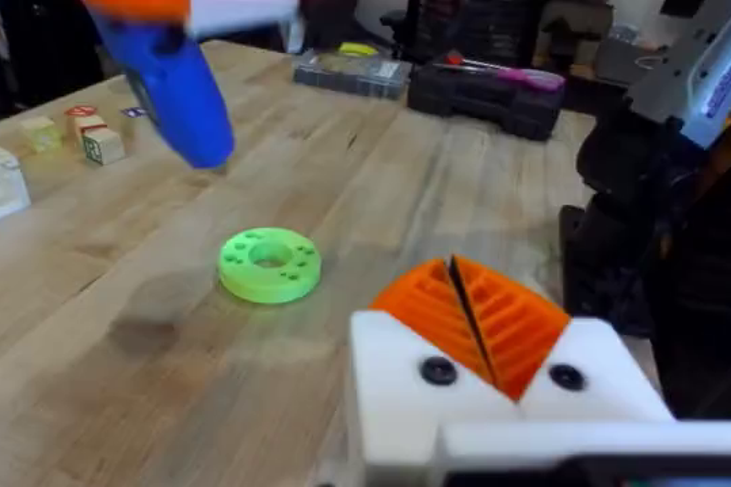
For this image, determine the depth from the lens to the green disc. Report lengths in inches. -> 17.6 inches from the camera.
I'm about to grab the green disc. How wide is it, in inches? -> Best guess: 3.4 inches.
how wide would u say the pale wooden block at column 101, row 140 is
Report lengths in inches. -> It measures about 1.6 inches.
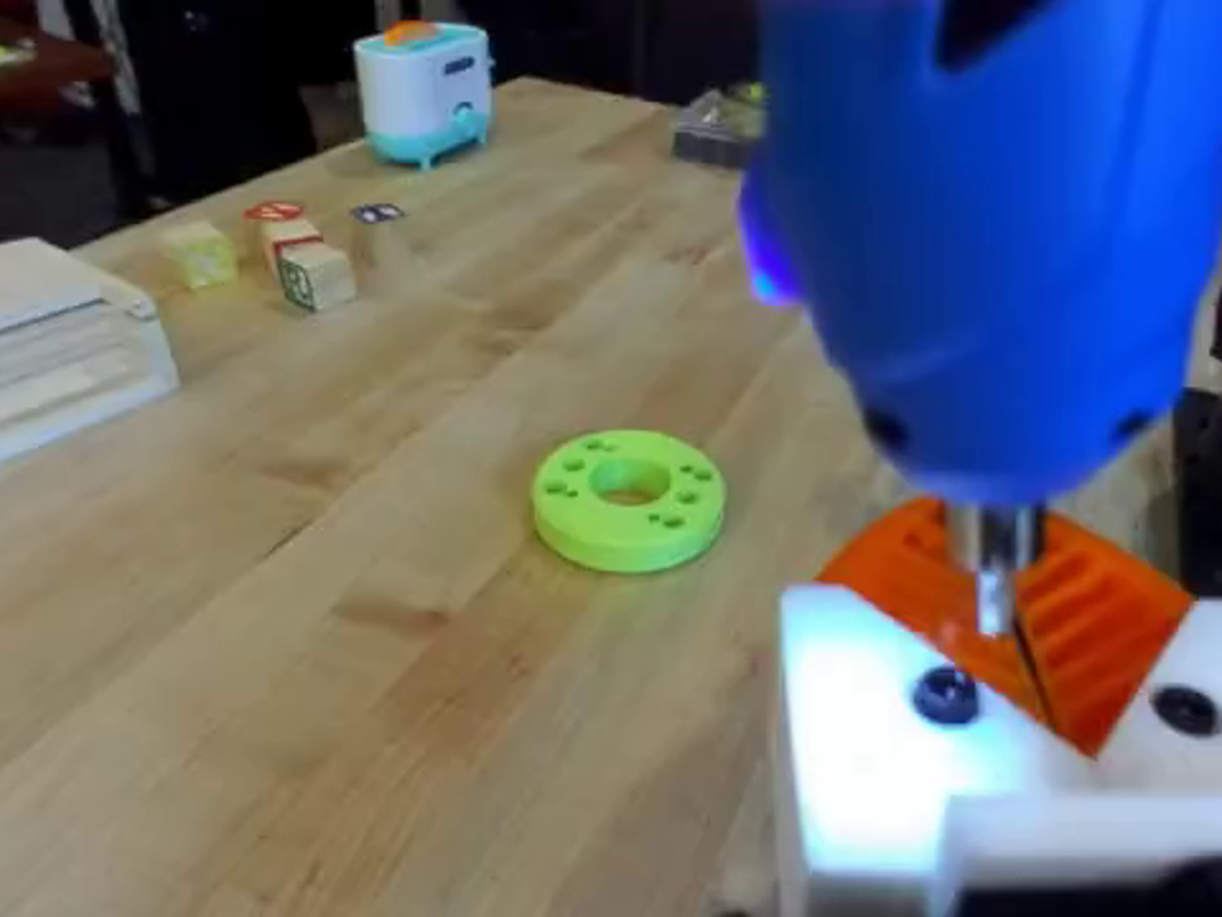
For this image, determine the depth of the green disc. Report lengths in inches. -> 17.7 inches from the camera.
